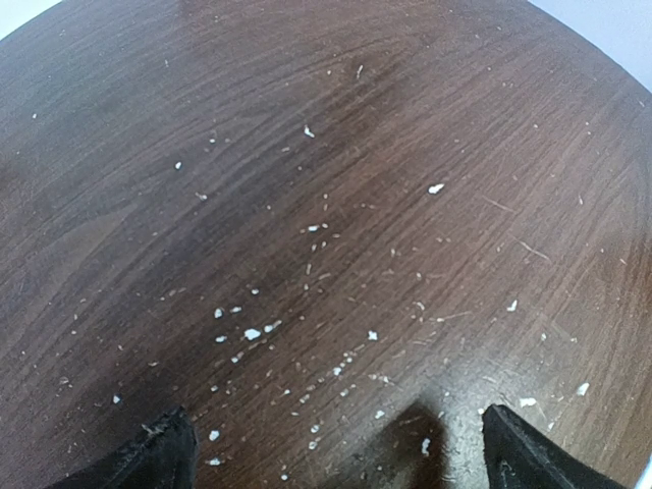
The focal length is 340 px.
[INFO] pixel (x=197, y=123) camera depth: 0.164 m
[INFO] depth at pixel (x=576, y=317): 0.132 m
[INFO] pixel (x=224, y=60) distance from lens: 0.191 m
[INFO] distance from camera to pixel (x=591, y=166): 0.178 m
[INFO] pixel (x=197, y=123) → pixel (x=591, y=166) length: 0.243 m
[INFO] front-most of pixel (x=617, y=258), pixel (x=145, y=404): pixel (x=145, y=404)
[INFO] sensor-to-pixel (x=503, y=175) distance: 0.164 m
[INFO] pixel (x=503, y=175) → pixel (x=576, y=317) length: 0.082 m
